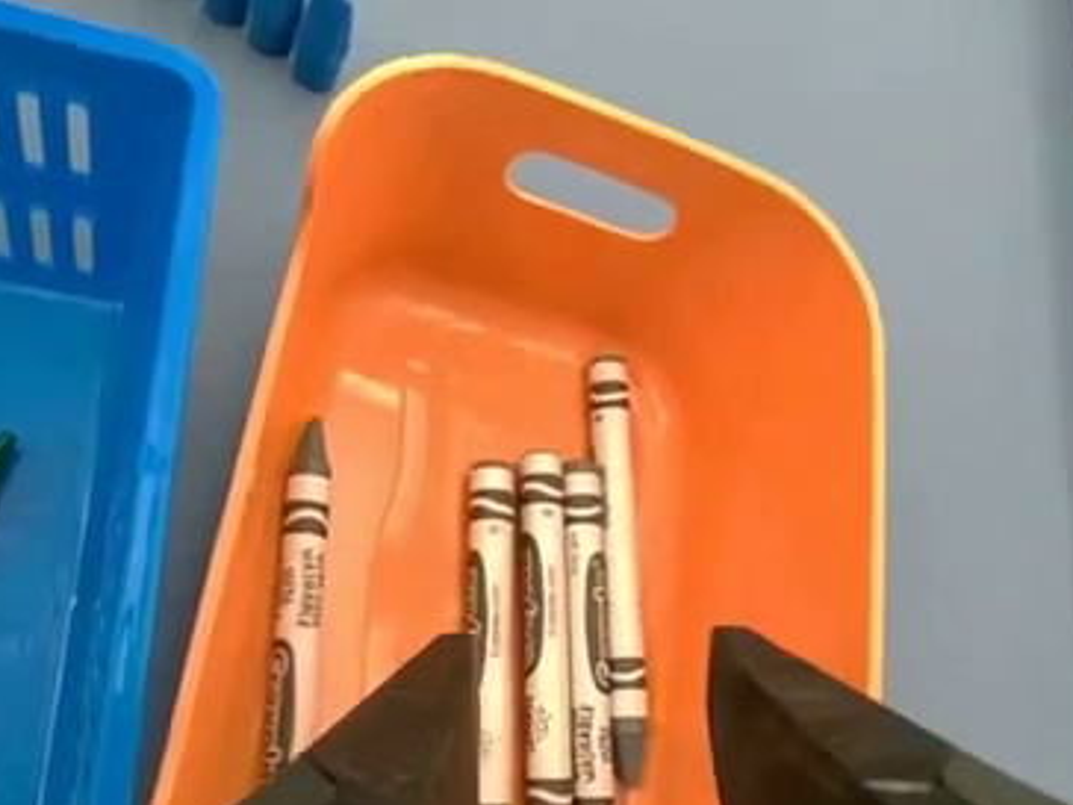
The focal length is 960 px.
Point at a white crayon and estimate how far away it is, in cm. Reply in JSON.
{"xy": [608, 381], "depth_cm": 20.9}
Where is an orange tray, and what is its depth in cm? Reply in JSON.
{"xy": [458, 296], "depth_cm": 20.5}
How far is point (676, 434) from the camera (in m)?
0.212
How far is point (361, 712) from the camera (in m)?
0.084
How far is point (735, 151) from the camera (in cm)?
25.5
